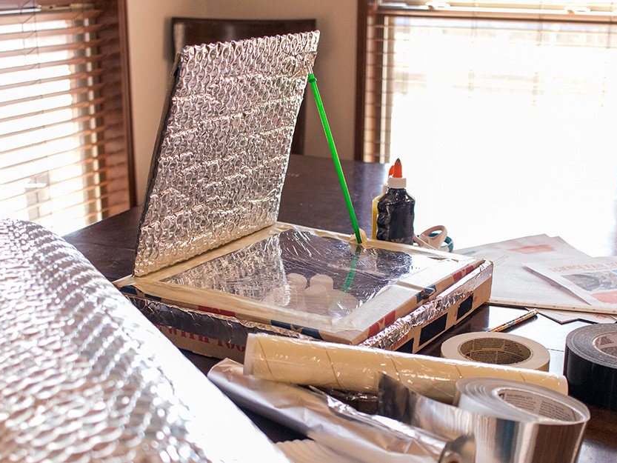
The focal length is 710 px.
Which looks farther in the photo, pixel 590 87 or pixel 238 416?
pixel 590 87

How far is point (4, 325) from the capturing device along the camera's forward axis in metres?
0.43

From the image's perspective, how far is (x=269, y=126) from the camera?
3.89 ft

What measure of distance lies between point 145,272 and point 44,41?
2067mm

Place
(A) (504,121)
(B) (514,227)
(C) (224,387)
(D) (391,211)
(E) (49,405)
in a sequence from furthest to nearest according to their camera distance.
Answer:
(A) (504,121) → (B) (514,227) → (D) (391,211) → (C) (224,387) → (E) (49,405)

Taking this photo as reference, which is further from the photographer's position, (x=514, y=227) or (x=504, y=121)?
(x=504, y=121)

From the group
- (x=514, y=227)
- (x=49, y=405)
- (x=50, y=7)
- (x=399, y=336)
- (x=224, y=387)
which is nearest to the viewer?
(x=49, y=405)

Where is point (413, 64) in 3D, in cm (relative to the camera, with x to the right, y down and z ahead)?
(50, -80, 341)

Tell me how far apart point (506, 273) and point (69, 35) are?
2243 millimetres

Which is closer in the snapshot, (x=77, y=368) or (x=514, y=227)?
(x=77, y=368)

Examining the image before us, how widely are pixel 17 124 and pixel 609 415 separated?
246 cm

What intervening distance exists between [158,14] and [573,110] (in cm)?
192

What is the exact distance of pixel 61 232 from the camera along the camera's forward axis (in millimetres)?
2934

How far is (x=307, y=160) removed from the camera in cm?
223

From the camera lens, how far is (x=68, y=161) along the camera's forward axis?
2981mm

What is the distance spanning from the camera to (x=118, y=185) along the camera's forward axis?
320cm

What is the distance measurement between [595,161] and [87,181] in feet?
7.36

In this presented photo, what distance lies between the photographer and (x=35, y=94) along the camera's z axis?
2.75m

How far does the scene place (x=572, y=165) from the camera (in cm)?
321

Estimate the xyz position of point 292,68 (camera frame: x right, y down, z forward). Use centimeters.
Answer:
(-3, -27, 116)

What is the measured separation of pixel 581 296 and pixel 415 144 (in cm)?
239

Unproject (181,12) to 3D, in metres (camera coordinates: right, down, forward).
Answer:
(-0.62, -1.06, 3.44)

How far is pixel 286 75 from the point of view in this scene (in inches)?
45.6
